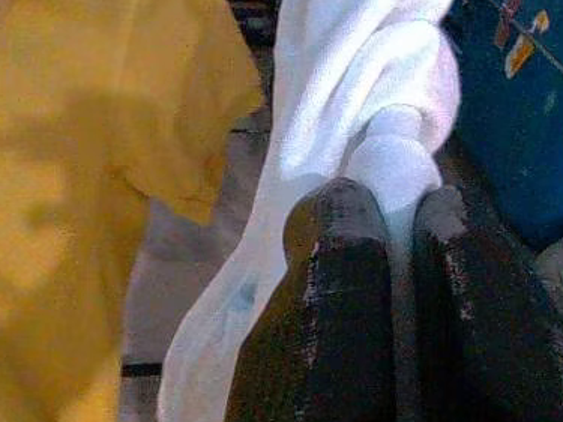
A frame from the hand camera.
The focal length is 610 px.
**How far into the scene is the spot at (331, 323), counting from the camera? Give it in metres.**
Roughly 0.063 m

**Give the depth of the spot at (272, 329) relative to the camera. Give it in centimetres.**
Roughly 6.6 cm

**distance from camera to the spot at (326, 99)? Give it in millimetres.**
Roughly 115 mm

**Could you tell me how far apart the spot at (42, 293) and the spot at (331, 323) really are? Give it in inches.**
Roughly 12.3 in

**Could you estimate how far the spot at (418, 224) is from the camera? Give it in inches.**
Roughly 3.3 in

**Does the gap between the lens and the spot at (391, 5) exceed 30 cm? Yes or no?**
No

